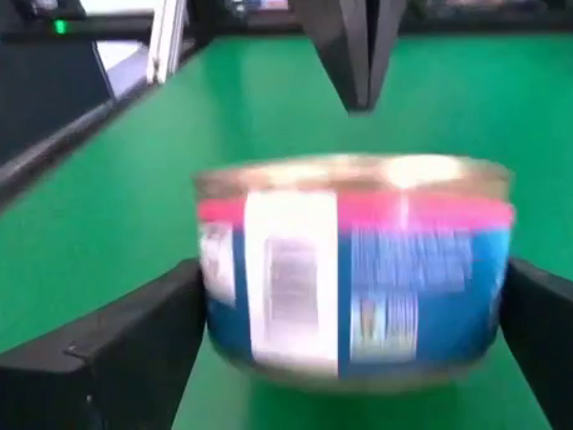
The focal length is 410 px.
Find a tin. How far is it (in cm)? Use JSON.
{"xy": [353, 242], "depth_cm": 7.7}
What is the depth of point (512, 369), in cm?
13.1
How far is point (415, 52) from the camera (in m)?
0.366
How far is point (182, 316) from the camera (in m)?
0.089
